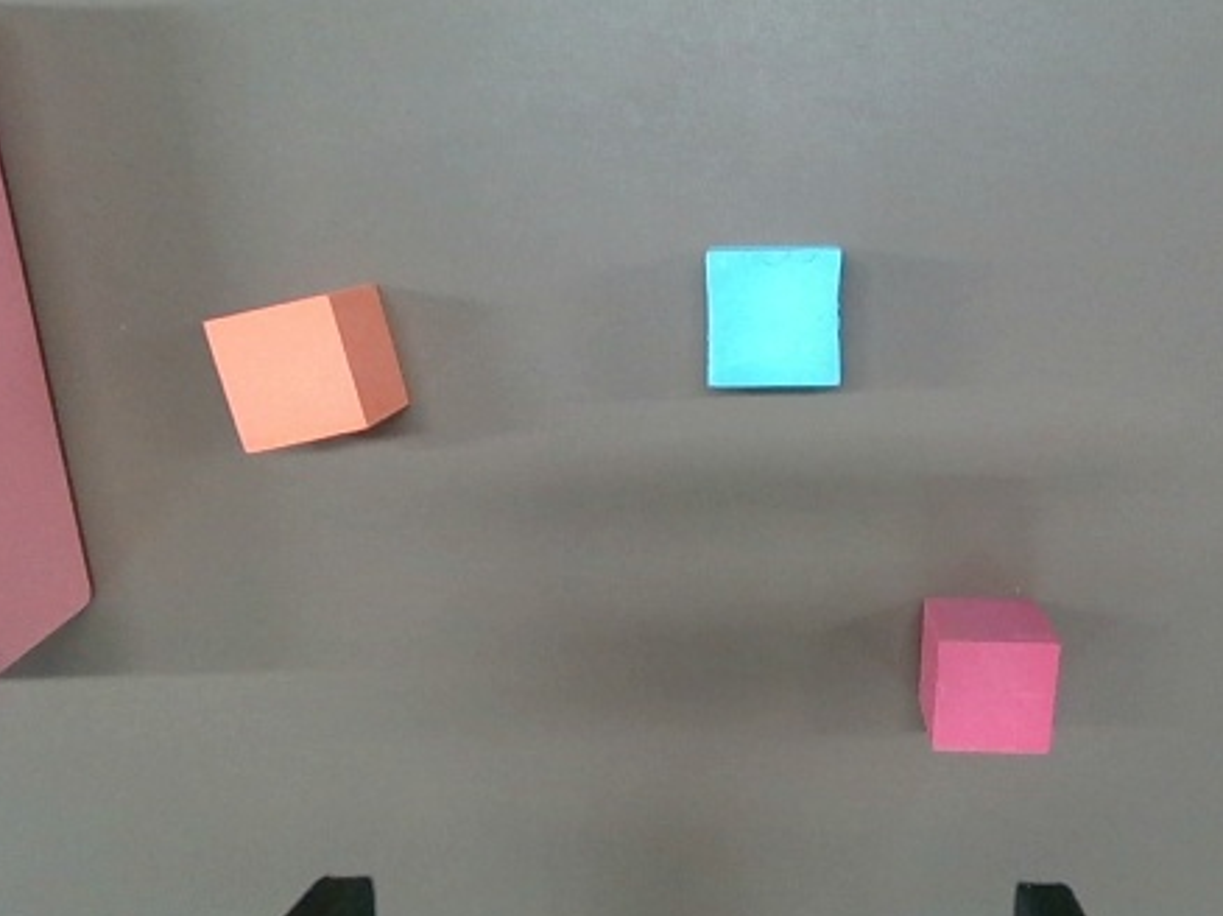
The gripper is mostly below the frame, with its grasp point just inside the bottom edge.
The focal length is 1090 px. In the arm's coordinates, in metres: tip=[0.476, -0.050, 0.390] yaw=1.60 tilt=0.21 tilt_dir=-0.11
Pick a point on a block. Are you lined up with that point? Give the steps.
Block: pixel (308, 367)
Spot straight below the gripper: (768, 393)
Gap right in the picture ≈ -0.202 m
Gap up in the picture ≈ 0.029 m
Picture right, in the arm's axes = (cos(yaw), sin(yaw)) = (cos(1.60), sin(1.60)) = (-0.029, 1.000)
Picture up, in the arm's axes = (-sin(yaw), cos(yaw)) = (-1.000, -0.029)
Move = gap right * picture right + gap up * picture up = -0.202 * (-0.029, 1.000) + 0.029 * (-1.000, -0.029) = (-0.023, -0.203) m
New position = tip + move = (0.476, -0.050) + (-0.023, -0.203) = (0.453, -0.253) m
Distance to move = sqrt((-0.023)^2 + (-0.203)^2) = 0.204 m
Lined up (within 0.02 m)? 0.204 >= 0.02, so no
